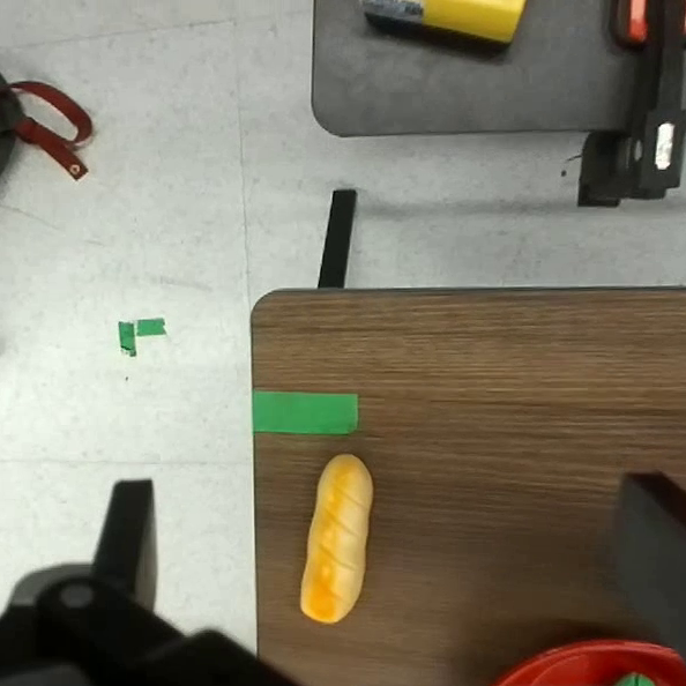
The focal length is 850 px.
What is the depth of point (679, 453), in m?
0.45
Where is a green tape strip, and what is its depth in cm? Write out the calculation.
Position in the image: (311, 414)
Endpoints: (253, 411), (358, 415)
Size in the image = √((358 - 253)² + (415 - 411)²) = 105 px
True size ≈ 6.1 cm
Depth = focal length × true size / size in the image = 850 × 6.1 / 105 = 49.4 cm
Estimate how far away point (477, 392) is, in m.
0.46
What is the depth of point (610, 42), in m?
0.41
